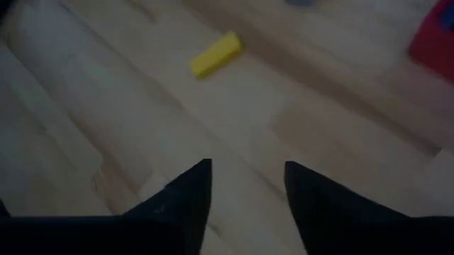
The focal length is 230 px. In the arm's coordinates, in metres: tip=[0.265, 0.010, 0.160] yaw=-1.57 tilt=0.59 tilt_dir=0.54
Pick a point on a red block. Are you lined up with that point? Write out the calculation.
Red block: at (430, 50)
Where the gripper would land: (286, 164)
Gap right in the picture ≈ 0.140 m
Gap up in the picture ≈ 0.108 m
Picture right, in the arm's axes = (cos(yaw), sin(yaw)) = (cos(-1.57), sin(-1.57)) = (0.001, -1.000)
Picture up, in the arm's axes = (-sin(yaw), cos(yaw)) = (1.000, 0.001)
Move = gap right · picture right + gap up · picture up = 0.140 · (0.001, -1.000) + 0.108 · (1.000, 0.001) = (0.108, -0.140) m
New position = tip + move = (0.265, 0.010) + (0.108, -0.140) = (0.373, -0.130) m
Length of the move = √(0.108² + (-0.140)²) = 0.177 m
Lined up (within 0.02 m)? 0.177 ≥ 0.02, so no
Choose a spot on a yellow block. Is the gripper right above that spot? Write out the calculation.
Yellow block: at (225, 49)
Where the gripper would land: (286, 164)
Gap right in the picture ≈ -0.071 m
Gap up in the picture ≈ 0.147 m
Picture right, in the arm's axes = (cos(yaw), sin(yaw)) = (cos(-1.57), sin(-1.57)) = (0.001, -1.000)
Picture up, in the arm's axes = (-sin(yaw), cos(yaw)) = (1.000, 0.001)
Move = gap right · picture right + gap up · picture up = -0.071 · (0.001, -1.000) + 0.147 · (1.000, 0.001) = (0.147, 0.071) m
New position = tip + move = (0.265, 0.010) + (0.147, 0.071) = (0.412, 0.081) m
Length of the move = √(0.147² + 0.071²) = 0.163 m
Lined up (within 0.02 m)? 0.163 ≥ 0.02, so no
